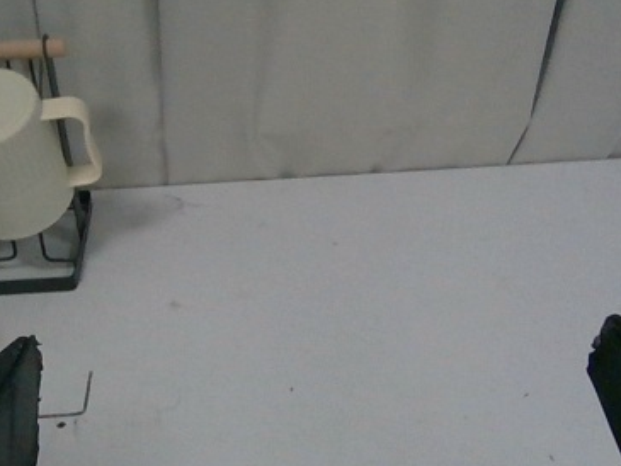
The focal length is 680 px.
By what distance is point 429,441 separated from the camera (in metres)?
0.410

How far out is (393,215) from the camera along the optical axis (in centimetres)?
60.9

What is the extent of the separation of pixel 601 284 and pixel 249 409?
0.957ft

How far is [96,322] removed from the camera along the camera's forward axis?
0.477m

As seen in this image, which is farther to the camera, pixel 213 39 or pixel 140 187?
pixel 140 187

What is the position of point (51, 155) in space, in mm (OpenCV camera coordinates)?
(-173, -52, 436)

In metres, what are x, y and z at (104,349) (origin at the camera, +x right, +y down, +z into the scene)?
(-0.141, 0.080, 0.455)

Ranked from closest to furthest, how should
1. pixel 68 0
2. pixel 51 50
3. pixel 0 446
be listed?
pixel 0 446 < pixel 51 50 < pixel 68 0

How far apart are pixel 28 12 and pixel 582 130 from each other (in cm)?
51.1

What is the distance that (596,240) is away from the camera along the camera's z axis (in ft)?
1.936

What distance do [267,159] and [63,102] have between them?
0.245 m

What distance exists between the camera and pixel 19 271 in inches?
20.31

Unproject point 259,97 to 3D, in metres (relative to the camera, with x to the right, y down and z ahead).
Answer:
(-0.045, -0.118, 0.583)

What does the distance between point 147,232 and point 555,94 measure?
38.5 centimetres

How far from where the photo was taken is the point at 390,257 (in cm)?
55.7

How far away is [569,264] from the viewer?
562mm

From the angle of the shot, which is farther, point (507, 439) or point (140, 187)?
point (140, 187)

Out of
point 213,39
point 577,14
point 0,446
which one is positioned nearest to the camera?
point 0,446

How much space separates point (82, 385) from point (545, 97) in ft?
1.533

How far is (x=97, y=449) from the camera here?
39.0cm

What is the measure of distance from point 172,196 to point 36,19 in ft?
0.658

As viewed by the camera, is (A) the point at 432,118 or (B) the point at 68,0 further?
(A) the point at 432,118

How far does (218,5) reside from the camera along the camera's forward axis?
20.35 inches
